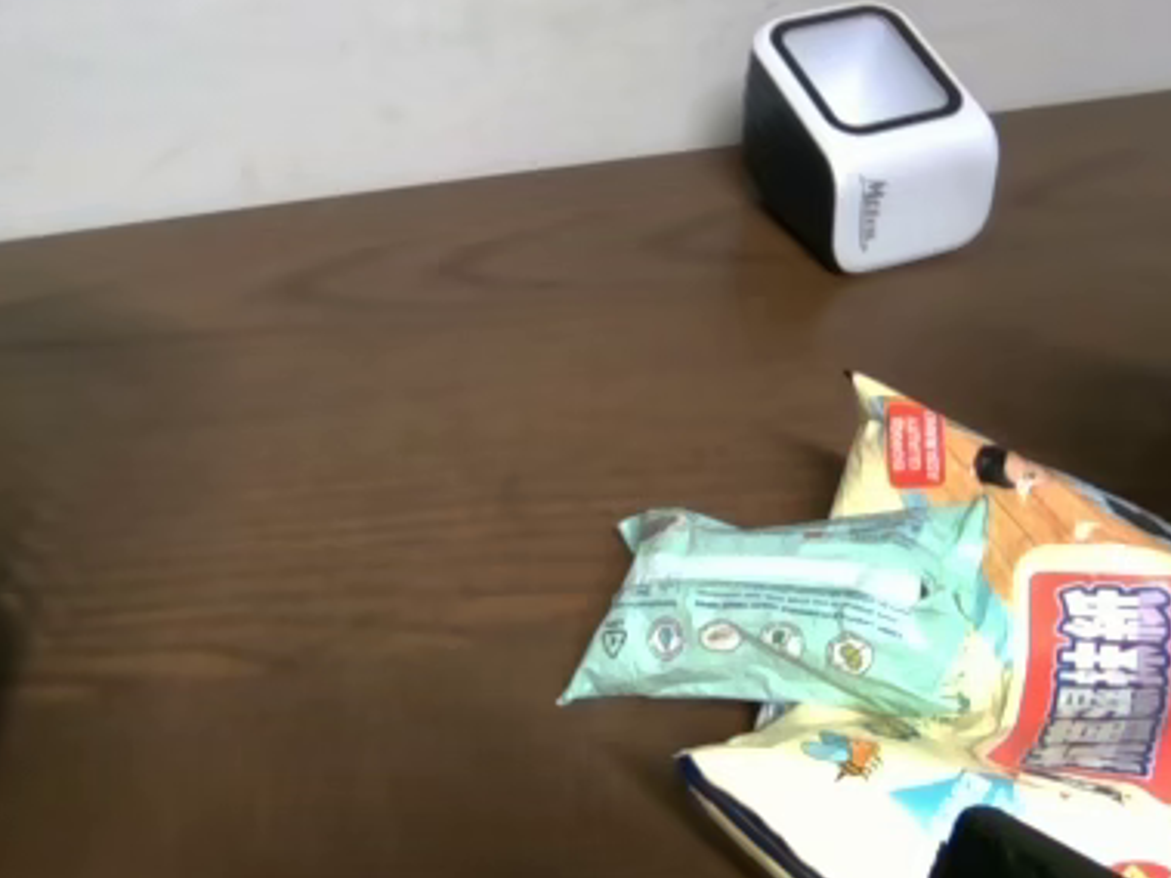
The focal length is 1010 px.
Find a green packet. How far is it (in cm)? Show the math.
Position in the image: (804, 613)
Endpoints: (613, 609), (974, 609)
Span in the image = 974 - 613 = 361 px
Actual span ≈ 10.1 cm
Depth = focal length × actual span / span in the image = 1010 × 10.1 / 361 = 28.3 cm
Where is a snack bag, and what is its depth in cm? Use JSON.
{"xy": [1095, 737], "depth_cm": 25.8}
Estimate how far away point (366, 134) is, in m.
0.58
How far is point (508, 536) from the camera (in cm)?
38.5
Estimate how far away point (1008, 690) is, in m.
0.27
